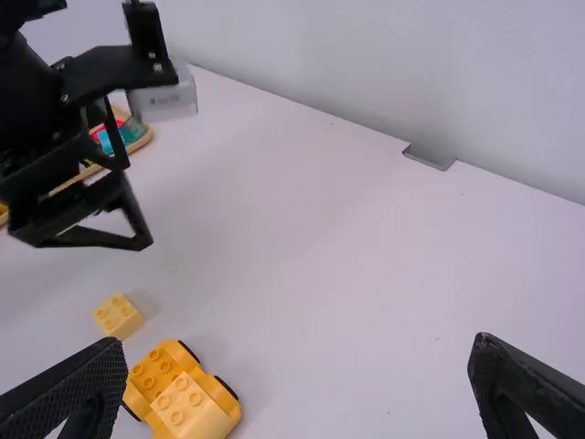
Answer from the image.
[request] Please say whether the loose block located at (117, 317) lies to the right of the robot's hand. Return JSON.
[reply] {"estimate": false}
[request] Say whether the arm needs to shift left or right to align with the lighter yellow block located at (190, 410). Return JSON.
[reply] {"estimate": "left"}
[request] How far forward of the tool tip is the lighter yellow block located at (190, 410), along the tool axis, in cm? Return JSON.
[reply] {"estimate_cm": 9.7}
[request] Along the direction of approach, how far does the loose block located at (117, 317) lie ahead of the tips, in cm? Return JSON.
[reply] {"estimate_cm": 18.5}
